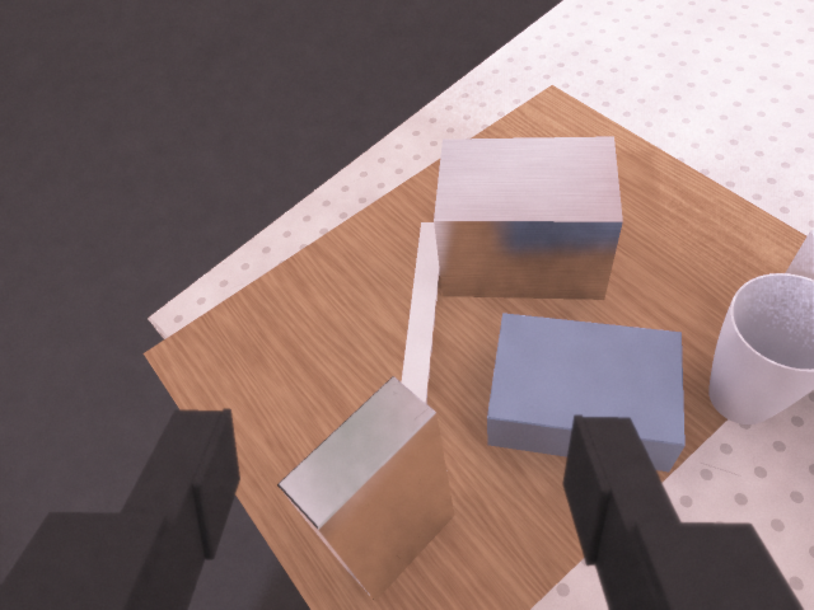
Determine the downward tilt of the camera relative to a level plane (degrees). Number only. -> 55
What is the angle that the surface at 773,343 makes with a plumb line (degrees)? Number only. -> 9
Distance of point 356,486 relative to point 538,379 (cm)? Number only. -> 16.0
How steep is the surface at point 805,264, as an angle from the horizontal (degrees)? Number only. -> 90
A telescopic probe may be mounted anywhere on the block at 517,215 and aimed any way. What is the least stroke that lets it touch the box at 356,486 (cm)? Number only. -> 13.8
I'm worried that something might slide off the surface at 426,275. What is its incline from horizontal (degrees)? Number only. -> 0
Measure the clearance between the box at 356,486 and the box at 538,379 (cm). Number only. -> 4.5
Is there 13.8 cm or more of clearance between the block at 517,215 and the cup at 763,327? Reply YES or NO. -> NO.
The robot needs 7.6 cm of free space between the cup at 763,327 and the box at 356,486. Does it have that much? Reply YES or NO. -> YES.
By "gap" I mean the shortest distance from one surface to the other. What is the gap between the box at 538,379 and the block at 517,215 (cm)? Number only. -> 3.9
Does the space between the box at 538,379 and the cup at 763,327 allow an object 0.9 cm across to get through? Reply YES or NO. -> YES.
